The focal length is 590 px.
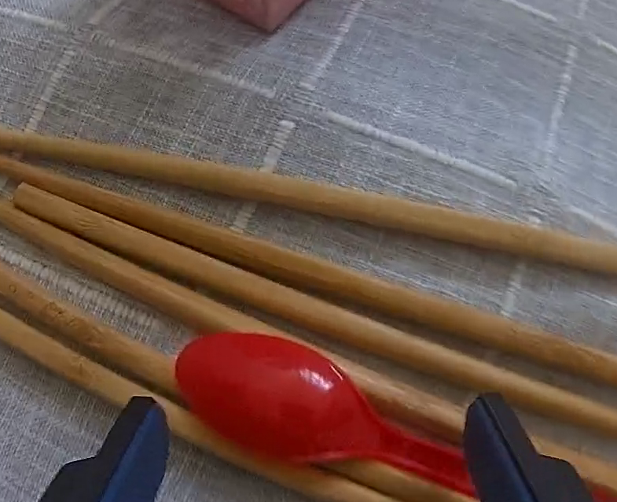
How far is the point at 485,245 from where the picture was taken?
0.143m

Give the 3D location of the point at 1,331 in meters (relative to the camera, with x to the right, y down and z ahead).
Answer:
(-0.079, 0.021, 0.136)

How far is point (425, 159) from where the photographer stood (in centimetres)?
15.2

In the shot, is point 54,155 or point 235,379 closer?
point 235,379

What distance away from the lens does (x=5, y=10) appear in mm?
168

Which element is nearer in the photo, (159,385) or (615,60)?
(159,385)

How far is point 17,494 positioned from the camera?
0.128 meters

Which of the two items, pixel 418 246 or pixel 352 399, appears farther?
pixel 418 246

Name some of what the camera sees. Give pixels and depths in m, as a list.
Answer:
- red spoon (277, 394): 0.119 m

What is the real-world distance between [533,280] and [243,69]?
98 millimetres

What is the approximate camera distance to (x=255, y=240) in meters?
0.143

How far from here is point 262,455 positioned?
12.5cm

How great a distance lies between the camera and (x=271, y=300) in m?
0.138

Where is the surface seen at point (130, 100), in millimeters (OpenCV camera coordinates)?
(-50, -42, 157)

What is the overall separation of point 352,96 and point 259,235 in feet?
0.156

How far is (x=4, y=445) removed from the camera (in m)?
0.131

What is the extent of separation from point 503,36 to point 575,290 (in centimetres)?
8.2

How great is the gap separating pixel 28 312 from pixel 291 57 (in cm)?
10.1
